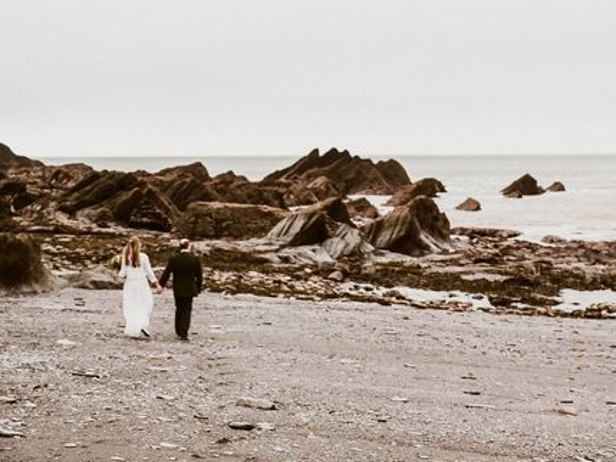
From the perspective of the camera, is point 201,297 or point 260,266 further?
point 260,266

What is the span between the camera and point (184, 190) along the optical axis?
55.8 m

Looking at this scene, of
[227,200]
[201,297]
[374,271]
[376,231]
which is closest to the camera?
[201,297]

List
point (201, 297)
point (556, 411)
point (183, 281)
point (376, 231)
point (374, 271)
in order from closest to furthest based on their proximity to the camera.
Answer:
point (556, 411)
point (183, 281)
point (201, 297)
point (374, 271)
point (376, 231)

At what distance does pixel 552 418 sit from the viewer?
35.5 ft

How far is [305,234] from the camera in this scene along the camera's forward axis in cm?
3930

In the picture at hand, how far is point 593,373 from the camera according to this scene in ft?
48.8

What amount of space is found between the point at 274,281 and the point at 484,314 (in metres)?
7.88

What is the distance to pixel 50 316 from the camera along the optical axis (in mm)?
17099

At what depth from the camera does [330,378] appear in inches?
495

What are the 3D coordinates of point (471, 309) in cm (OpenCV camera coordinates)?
(518, 249, 2575)

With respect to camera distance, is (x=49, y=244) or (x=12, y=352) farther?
(x=49, y=244)

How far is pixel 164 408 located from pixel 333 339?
24.1 ft

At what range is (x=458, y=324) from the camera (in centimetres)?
2108

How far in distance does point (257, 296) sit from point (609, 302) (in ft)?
42.0

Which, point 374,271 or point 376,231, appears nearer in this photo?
point 374,271

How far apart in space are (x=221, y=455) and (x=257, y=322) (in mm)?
10698

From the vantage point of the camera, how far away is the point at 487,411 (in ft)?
35.9

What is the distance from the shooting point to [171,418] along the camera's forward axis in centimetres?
943

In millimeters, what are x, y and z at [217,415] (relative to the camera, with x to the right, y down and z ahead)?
(-1108, 2260, 9697)

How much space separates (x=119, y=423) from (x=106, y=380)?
2.23 meters

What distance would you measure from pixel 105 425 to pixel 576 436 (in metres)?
5.65

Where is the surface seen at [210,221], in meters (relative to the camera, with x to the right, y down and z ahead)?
(-5.41, -0.51, 43.93)
